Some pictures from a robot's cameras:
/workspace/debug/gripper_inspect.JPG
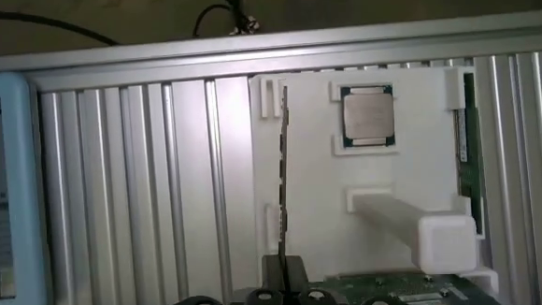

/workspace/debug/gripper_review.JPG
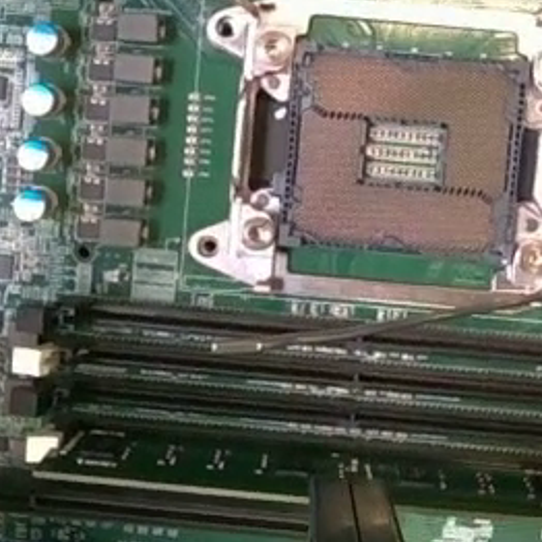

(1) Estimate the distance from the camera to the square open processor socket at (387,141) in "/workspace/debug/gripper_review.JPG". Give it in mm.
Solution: ~209 mm.
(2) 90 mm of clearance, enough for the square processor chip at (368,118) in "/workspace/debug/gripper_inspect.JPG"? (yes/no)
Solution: Yes.
